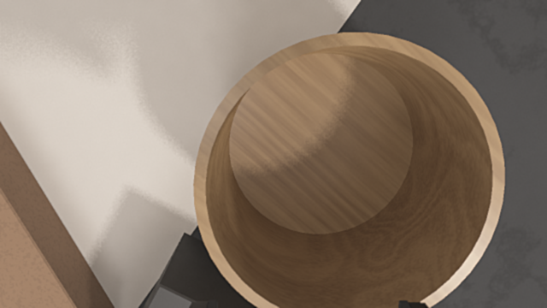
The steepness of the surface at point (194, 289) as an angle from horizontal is 90°.
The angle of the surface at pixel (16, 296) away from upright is 90°.
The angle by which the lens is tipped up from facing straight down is 12°.
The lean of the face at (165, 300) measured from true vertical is 90°.
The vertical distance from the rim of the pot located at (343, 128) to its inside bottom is 7.9 centimetres.
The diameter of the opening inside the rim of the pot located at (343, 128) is 9.6 centimetres.
